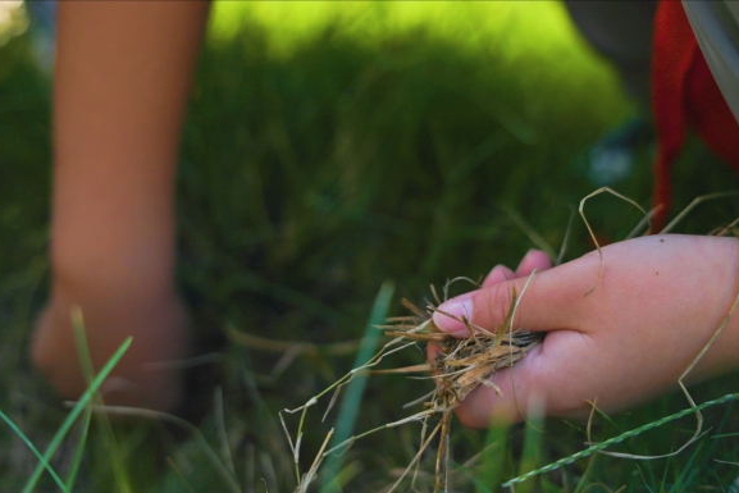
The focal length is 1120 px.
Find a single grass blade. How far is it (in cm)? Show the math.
Position in the image: (617, 439)
Opposite edges: (502, 485), (735, 393)
Span in the image = sqrt((735 - 502)^2 + (485 - 393)^2) = 251 px
Actual span: about 8.5 cm
Distance = focal length * actual span / span in the image = 1120 * 8.5 / 251 = 37.9 cm
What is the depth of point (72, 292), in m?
0.497
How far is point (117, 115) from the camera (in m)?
0.484
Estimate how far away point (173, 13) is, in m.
0.481
